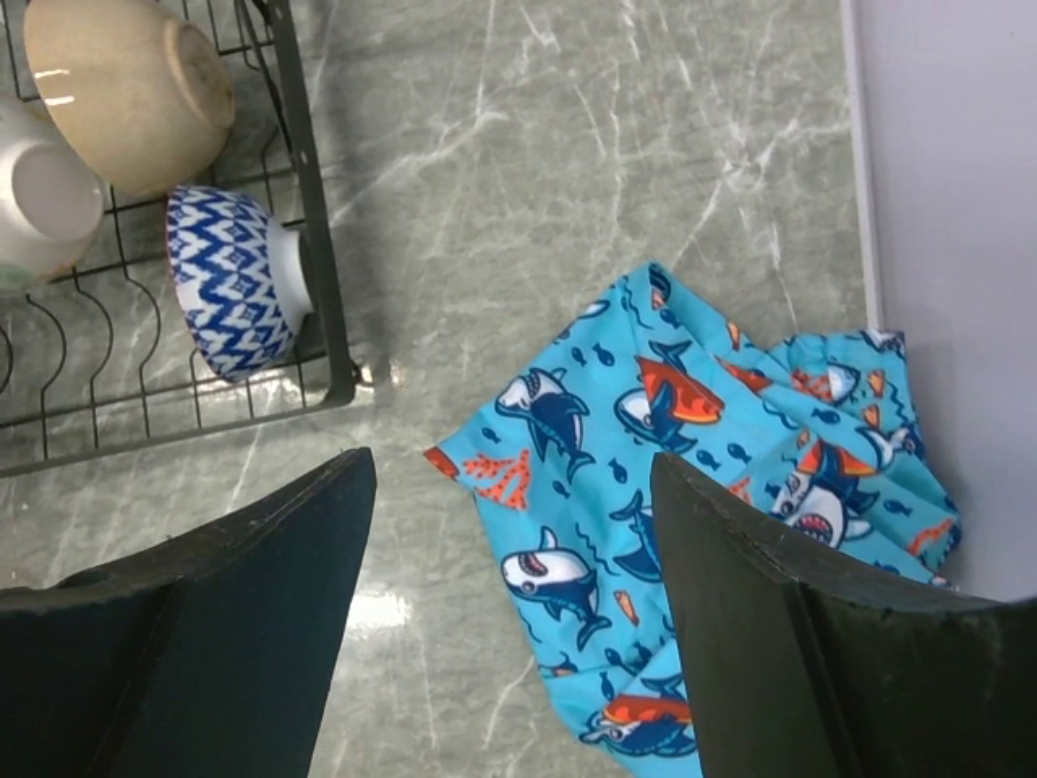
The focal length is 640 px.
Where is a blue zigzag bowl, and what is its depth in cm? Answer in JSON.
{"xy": [243, 295], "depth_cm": 33.5}
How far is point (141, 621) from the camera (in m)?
0.06
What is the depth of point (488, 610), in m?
0.43
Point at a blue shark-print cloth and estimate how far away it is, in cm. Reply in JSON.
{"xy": [804, 425], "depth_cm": 37.4}
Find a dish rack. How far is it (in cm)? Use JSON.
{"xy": [106, 373], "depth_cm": 43.8}
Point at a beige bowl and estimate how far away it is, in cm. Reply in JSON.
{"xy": [132, 80], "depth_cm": 34.5}
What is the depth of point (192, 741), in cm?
7.4
